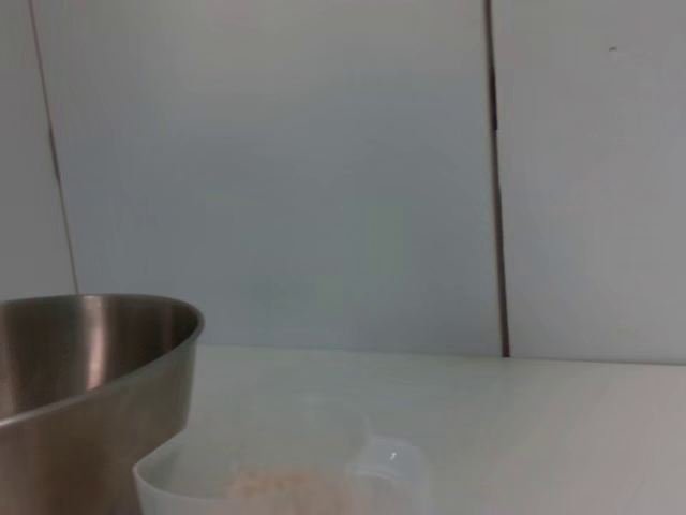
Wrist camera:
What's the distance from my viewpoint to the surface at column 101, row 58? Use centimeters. ~55.7 cm
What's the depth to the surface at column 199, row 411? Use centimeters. ~43.2 cm
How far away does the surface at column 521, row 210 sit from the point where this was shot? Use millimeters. ~444 mm
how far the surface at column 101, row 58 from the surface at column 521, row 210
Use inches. ~14.7 in
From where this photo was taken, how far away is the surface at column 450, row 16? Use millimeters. ~433 mm
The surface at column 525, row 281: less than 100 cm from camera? yes
